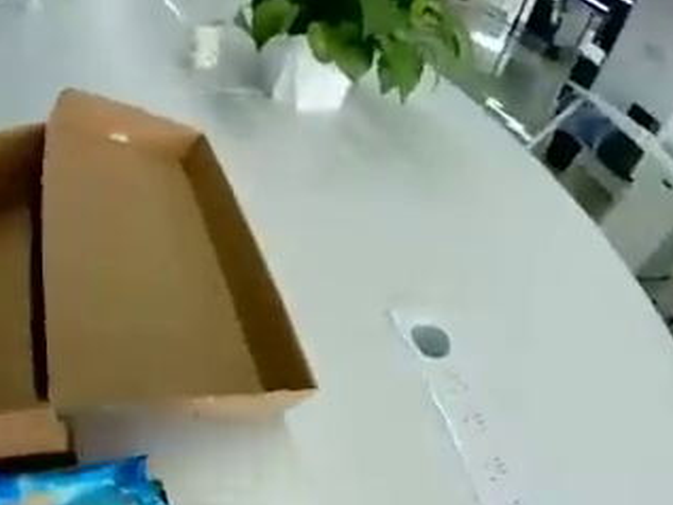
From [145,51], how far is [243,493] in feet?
2.56

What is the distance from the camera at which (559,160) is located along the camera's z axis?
352.7 cm

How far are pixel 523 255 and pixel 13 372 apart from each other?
1.991 ft

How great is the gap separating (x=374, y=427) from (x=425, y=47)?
0.48 meters

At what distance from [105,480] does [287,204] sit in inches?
13.60

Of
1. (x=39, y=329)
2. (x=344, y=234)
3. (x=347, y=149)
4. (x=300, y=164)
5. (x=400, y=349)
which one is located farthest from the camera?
(x=347, y=149)

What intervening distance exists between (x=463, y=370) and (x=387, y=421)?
0.354 feet

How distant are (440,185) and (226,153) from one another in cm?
30.5

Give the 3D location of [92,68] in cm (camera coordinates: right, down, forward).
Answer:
(-38.2, -33.7, 63.7)

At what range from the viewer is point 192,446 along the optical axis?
265 millimetres

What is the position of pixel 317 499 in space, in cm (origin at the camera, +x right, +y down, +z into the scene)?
(-0.8, 16.4, 26.8)

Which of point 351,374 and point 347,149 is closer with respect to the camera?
point 351,374

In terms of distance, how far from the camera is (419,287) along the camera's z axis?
0.46 meters

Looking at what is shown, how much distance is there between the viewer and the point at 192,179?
0.43m

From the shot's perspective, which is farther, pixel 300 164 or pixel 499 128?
pixel 499 128

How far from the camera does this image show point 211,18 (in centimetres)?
99.9

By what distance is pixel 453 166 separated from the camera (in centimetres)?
71.4

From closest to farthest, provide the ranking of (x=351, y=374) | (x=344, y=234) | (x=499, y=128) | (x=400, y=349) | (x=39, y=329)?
(x=39, y=329), (x=351, y=374), (x=400, y=349), (x=344, y=234), (x=499, y=128)

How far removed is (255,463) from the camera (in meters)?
0.27

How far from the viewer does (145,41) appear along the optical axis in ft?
2.56

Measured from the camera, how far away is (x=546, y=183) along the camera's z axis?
852 millimetres

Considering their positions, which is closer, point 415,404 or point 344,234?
point 415,404

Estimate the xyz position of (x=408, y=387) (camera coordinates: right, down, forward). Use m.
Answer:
(0.064, 0.110, 0.364)
